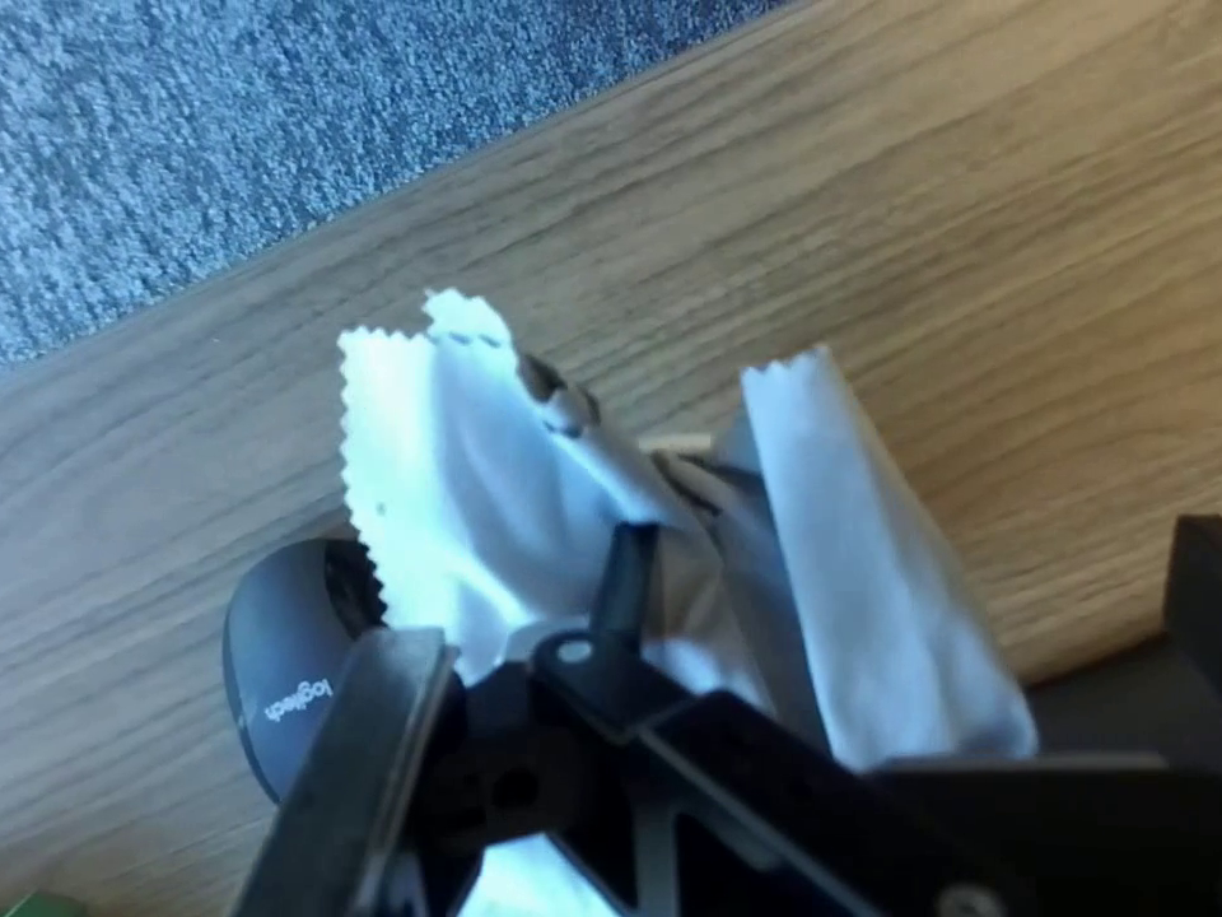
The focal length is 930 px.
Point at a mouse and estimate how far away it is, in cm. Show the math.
Pixel: (307, 600)
Edges: (238, 731), (345, 540)
Size in pixels = sqrt((345 - 238)^2 + (731 - 540)^2) = 219 px
Physical size ≈ 5.6 cm
Depth = focal length * physical size / size in pixels = 930 * 5.6 / 219 = 23.8 cm
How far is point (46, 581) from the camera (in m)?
0.275
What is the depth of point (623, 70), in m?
0.942
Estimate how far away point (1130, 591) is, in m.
0.266
